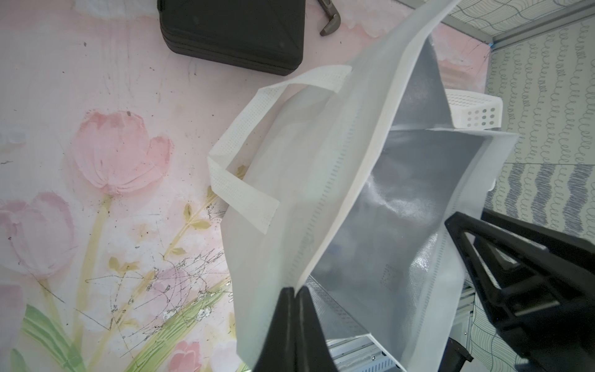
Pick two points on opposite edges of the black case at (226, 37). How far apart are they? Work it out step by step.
Actual size ≈ 18.4 cm
Edge pixels: (163, 37), (303, 37)
Apparent size = 303 - 163 = 140 px
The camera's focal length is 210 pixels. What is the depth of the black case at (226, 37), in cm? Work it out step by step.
Depth = focal length × actual size / apparent size = 210 × 18.4 / 140 = 27.6 cm
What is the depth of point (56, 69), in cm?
25.4
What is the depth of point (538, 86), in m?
0.566
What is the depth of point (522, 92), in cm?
59.6
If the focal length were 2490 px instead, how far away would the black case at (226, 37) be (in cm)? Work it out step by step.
Depth = focal length × actual size / apparent size = 2490 × 18.4 / 140 = 327.3 cm
